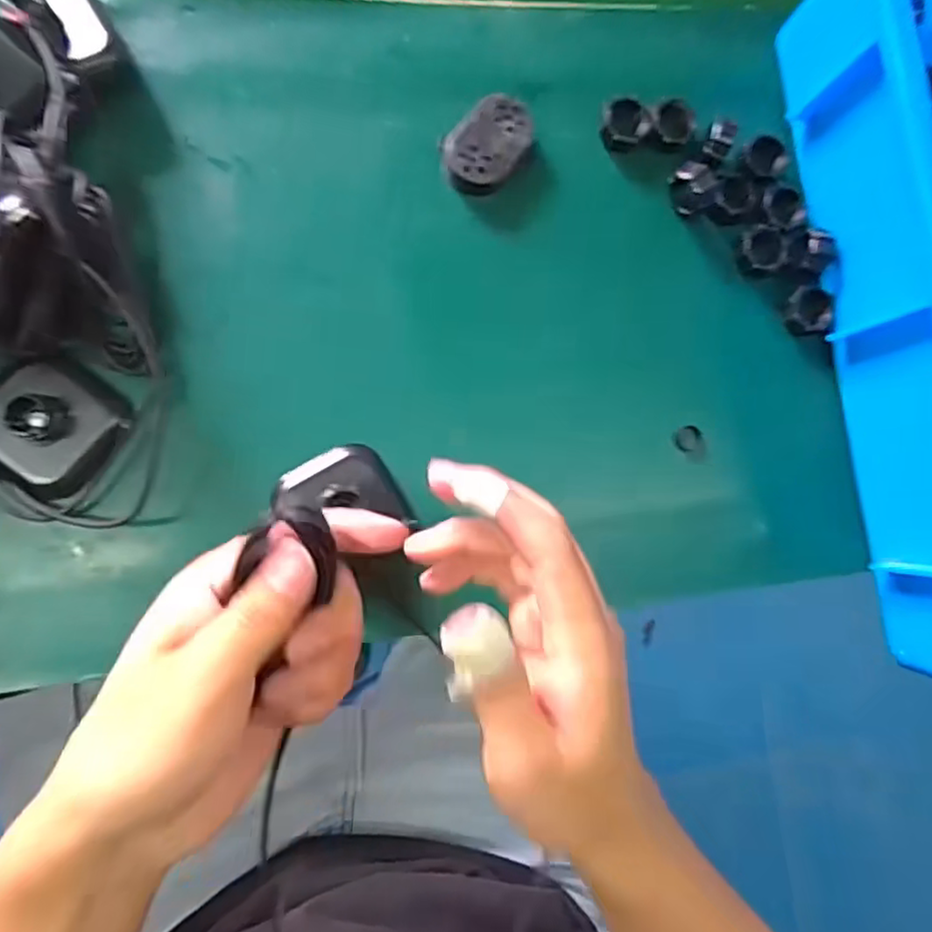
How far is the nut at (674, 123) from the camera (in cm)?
37.2
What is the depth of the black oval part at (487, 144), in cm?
35.1
